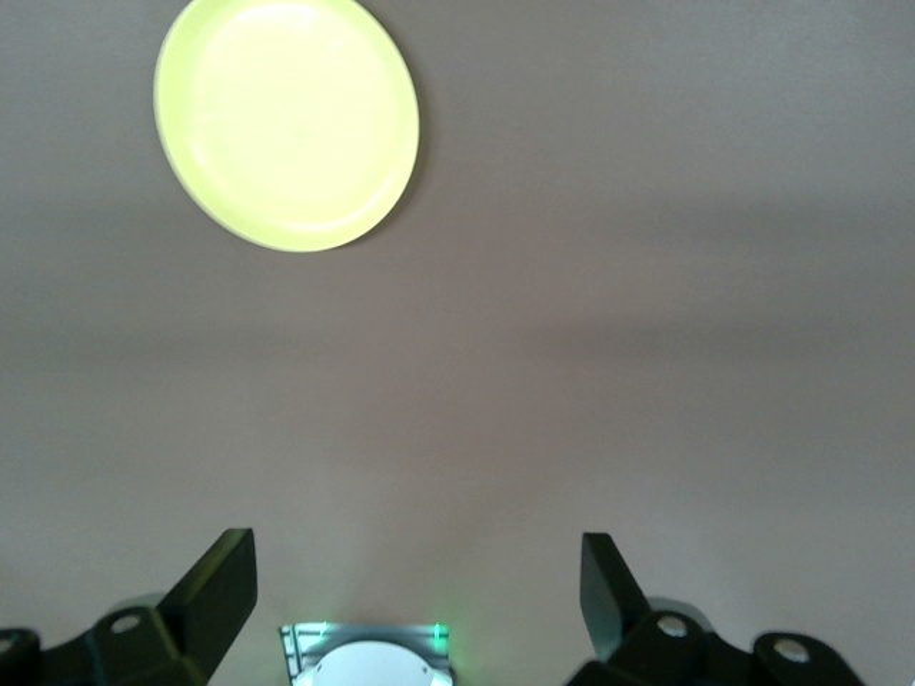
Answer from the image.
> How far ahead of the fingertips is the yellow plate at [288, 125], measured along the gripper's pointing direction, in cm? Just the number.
26.8
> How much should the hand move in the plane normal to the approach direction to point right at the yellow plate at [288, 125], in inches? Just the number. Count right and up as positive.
(-4.5, 7.6)
